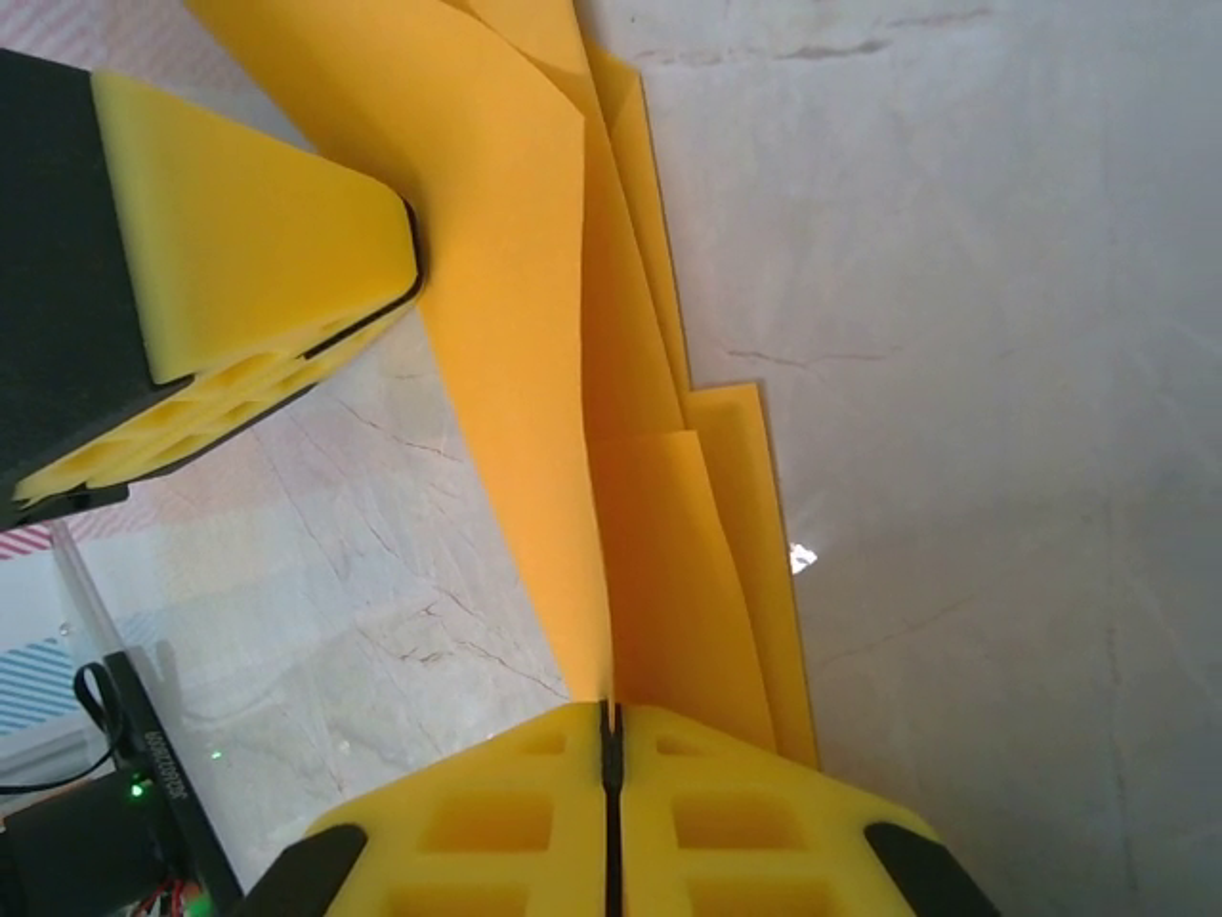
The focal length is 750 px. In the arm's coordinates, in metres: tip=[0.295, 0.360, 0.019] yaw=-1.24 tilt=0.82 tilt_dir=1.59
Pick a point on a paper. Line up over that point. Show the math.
Paper: at (640, 537)
Spot straight below the gripper: (655, 719)
Error right in the image: about 0.002 m
Error up in the image: about 0.027 m
Image right, in the arm's axes = (cos(yaw), sin(yaw)) = (cos(-1.24), sin(-1.24)) = (0.325, -0.946)
Image up, in the arm's axes = (-sin(yaw), cos(yaw)) = (0.946, 0.325)
Move = error right * image right + error up * image up = 0.002 * (0.325, -0.946) + 0.027 * (0.946, 0.325) = (0.026, 0.007) m
Goal = tip + move = (0.295, 0.360) + (0.026, 0.007) = (0.321, 0.367) m
Distance to move = sqrt(0.026^2 + 0.007^2) = 0.027 m
Lined up before moving (within 0.02 m)? 0.027 >= 0.02, so no
